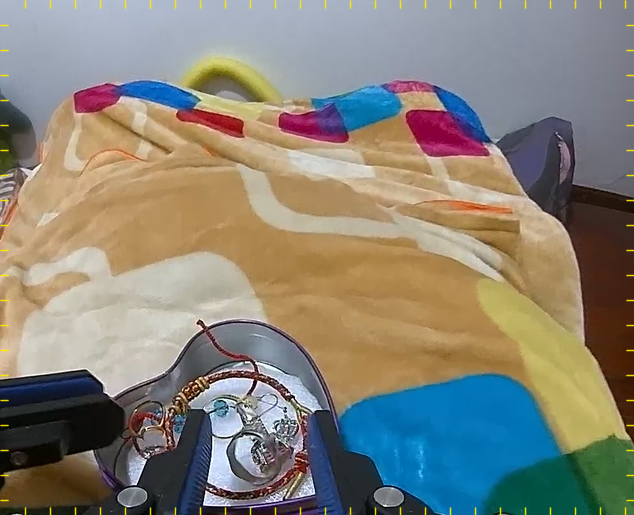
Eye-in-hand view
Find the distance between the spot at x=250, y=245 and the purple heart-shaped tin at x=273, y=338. 0.098m
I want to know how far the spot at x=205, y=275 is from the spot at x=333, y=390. 0.115m
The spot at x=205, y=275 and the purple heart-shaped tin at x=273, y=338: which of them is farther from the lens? the spot at x=205, y=275
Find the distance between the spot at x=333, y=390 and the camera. 0.182m
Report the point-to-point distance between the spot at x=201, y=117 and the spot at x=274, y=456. 0.568m
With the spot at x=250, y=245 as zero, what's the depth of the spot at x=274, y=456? -0.125m
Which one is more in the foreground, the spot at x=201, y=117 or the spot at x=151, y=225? the spot at x=151, y=225
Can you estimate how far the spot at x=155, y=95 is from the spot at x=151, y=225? 0.450m
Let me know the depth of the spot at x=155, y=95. 0.606m
